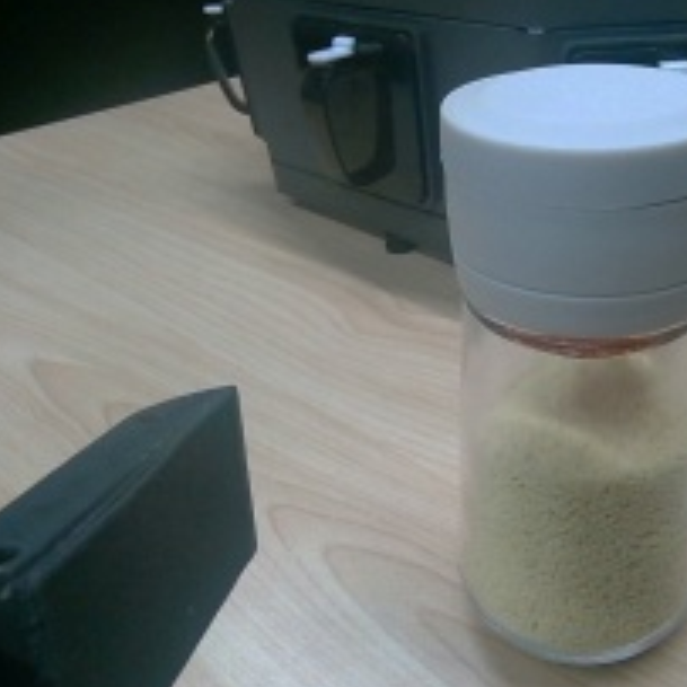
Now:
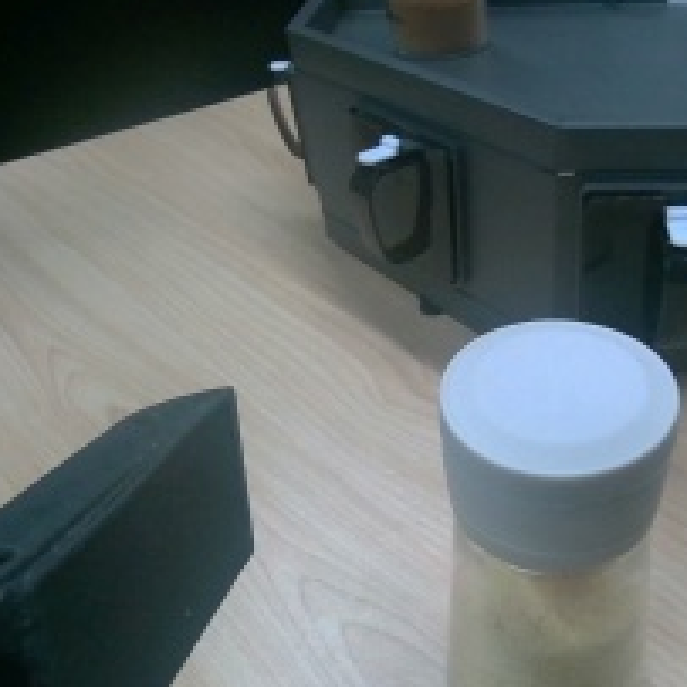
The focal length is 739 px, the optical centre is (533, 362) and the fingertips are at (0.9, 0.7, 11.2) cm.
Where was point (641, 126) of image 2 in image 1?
out of view
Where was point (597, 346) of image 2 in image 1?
[630, 72]
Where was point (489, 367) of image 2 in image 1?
[499, 91]
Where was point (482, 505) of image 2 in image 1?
[504, 242]
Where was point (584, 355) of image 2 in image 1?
[615, 79]
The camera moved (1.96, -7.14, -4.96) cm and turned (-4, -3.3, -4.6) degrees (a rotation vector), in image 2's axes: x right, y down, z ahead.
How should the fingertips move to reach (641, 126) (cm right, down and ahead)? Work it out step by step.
Same point in image 1: out of view, so can't triangulate
Depth ≈ 33.8 cm
Right of the camera = (x - centre x) × depth / focal length = (641 - 533) × 33.8 / 739 = 4.9 cm
Down from the camera = (y - centre y) × depth / focal length = (126 - 362) × 33.8 / 739 = -10.8 cm
Offset = (right, down, depth) - fingertips = (4.9, -10.8, 33.8) - (0.9, 0.7, 11.2) = (4.0, -11.5, 22.6) cm
Is that point where the fingertips would close? no
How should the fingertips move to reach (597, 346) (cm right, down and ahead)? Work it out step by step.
Same point in image 1: (630, 72)
Lens distortion: small
Corrected for the turn = (630, 72) rotated by (4, 3.3, 4.6) degrees = (703, 18)
Shift in y = 18 - 346 = -328 px
Pixels from centre = 18 - 362 = -344 px
Depth = (focal length × move down - pixels from centre × move ahead) / shift = (739 × (-7.14) - (-344) × (-4.96)) / (-328) = (-5276.46 - 1706.24) / (-328) = -6982.7 / (-328) = 21.3 cm
Right of the camera = (x - centre x) × depth / focal length = (597 - 533) × 21.3 / 739 = 1.8 cm
Down from the camera = (y - centre y) × depth / focal length = (346 - 362) × 21.3 / 739 = -0.5 cm
Offset = (right, down, depth) - fingertips = (1.8, -0.5, 21.3) - (0.9, 0.7, 11.2) = (0.9, -1.2, 10.1) cm
Is that point where the fingertips would close? no
